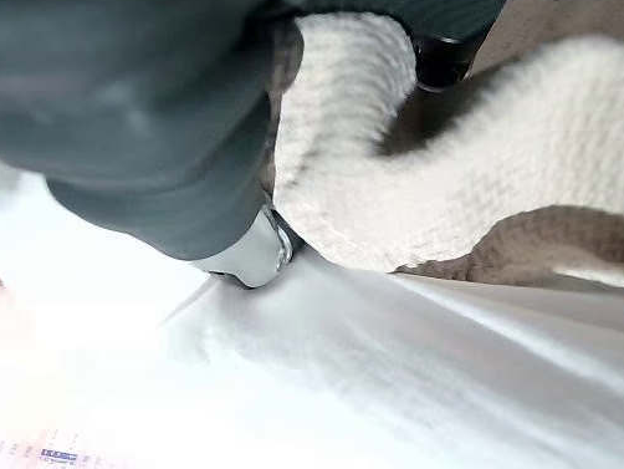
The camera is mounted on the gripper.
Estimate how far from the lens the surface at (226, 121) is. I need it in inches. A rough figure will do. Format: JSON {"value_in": 3}
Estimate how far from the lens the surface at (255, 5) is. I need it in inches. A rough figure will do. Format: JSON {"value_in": 3}
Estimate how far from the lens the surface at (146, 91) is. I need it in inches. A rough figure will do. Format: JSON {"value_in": 2}
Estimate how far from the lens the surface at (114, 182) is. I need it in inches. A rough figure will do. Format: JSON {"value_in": 3}
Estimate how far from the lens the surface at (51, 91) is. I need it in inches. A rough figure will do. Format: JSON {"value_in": 2}
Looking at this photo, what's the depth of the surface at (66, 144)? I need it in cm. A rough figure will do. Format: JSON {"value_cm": 6}
